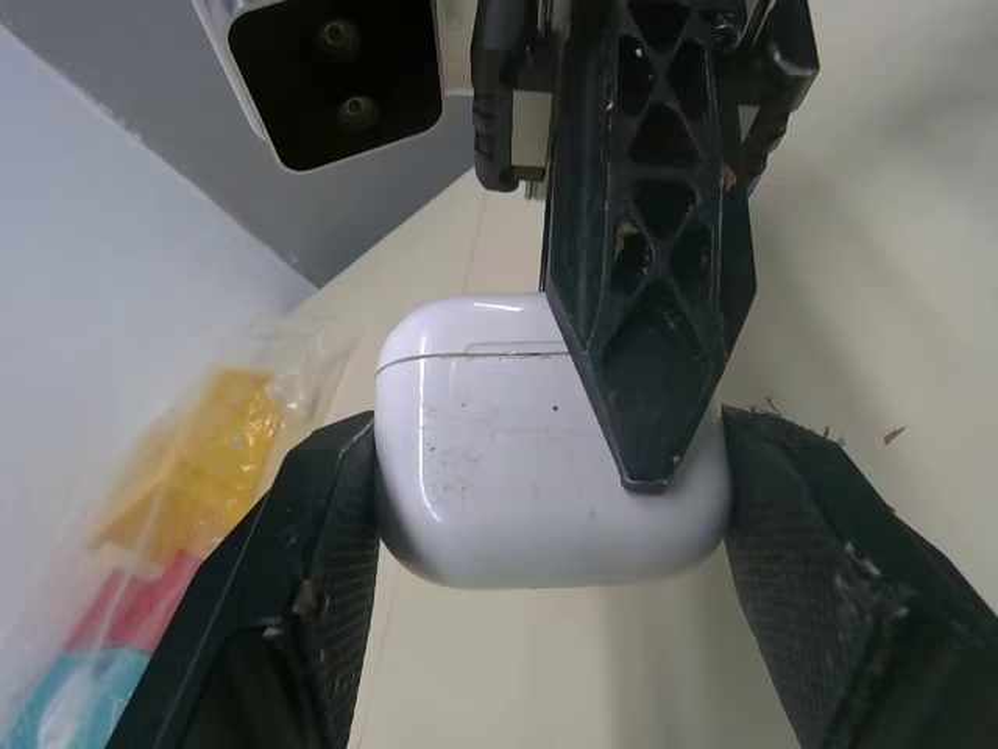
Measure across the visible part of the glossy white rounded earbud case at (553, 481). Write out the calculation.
Physical span ≈ 4.0 cm
Edges: (548, 305), (556, 586)
Span in the image = √((556 − 548)² + (586 − 305)²) = 281 px
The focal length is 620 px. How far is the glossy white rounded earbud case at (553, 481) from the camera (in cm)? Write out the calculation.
Depth = focal length × physical span / span in the image = 620 × 4.0 / 281 = 8.8 cm
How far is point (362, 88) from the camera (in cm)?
12.5
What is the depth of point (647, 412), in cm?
7.7
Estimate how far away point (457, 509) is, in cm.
8.1
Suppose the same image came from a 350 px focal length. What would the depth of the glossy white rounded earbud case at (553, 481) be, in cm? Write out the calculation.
Depth = focal length × physical span / span in the image = 350 × 4.0 / 281 = 5.0 cm
